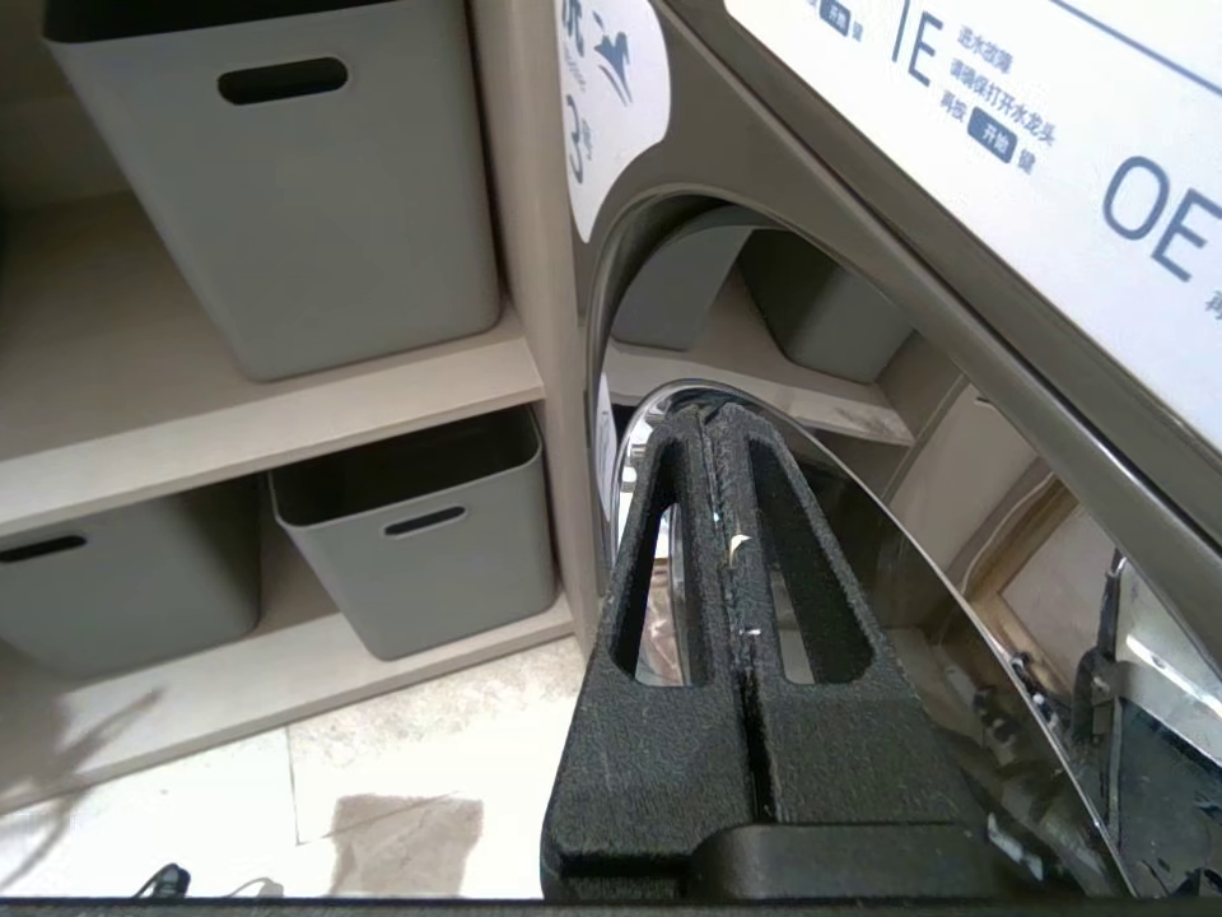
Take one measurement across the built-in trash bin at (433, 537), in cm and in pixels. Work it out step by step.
True span ≈ 23.9 cm
Edge pixels: (313, 569), (545, 509)
Span in pixels = √((545 − 313)² + (569 − 509)²) = 240 px
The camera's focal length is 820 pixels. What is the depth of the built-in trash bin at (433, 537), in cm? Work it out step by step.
Distance = focal length × true span / span in pixels = 820 × 23.9 / 240 = 81.7 cm
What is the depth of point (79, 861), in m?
0.89
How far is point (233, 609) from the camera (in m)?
0.97
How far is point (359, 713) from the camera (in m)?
1.00
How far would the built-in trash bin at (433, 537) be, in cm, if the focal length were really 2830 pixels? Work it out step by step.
Distance = focal length × true span / span in pixels = 2830 × 23.9 / 240 = 281.8 cm
